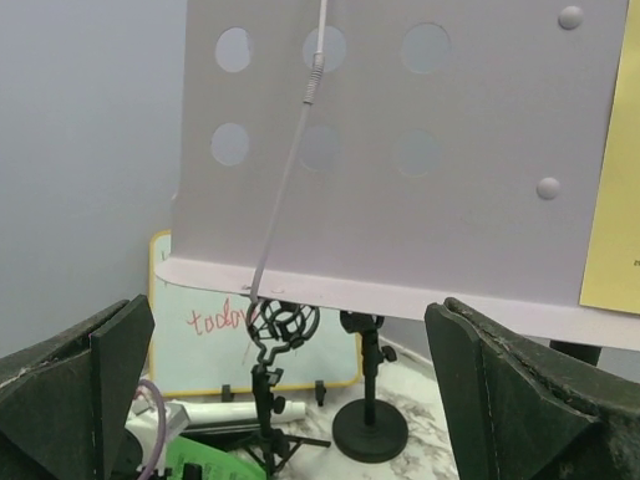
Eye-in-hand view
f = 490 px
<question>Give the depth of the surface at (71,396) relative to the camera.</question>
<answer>10.1 centimetres</answer>
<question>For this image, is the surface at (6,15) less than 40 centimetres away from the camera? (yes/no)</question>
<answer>no</answer>
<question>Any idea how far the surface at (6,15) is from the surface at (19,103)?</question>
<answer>11.1 centimetres</answer>
